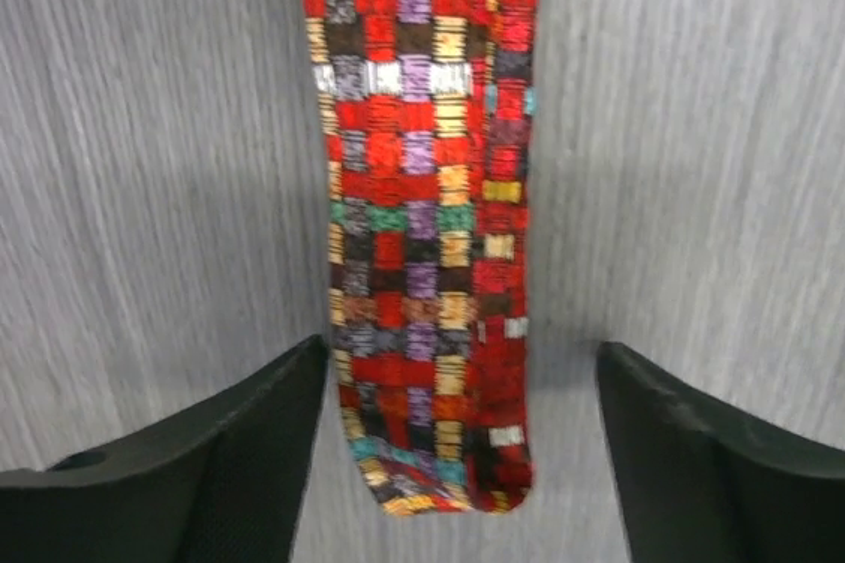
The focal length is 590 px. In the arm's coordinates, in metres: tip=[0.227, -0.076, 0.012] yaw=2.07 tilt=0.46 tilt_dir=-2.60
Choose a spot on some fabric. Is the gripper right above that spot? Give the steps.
Fabric: pixel (421, 2)
Going straight down, the gripper lands at: (467, 350)
Gap right in the image ≈ -0.008 m
Gap up in the image ≈ 0.079 m
Image right, in the arm's axes = (cos(yaw), sin(yaw)) = (cos(2.07), sin(2.07)) = (-0.479, 0.878)
Image up, in the arm's axes = (-sin(yaw), cos(yaw)) = (-0.878, -0.479)
Move = gap right * image right + gap up * image up = -0.008 * (-0.479, 0.878) + 0.079 * (-0.878, -0.479) = (-0.066, -0.045) m
New position = tip + move = (0.227, -0.076) + (-0.066, -0.045) = (0.161, -0.121) m
Length of the move = sqrt((-0.066)^2 + (-0.045)^2) = 0.080 m
Lined up (within 0.02 m)? 0.080 >= 0.02, so no
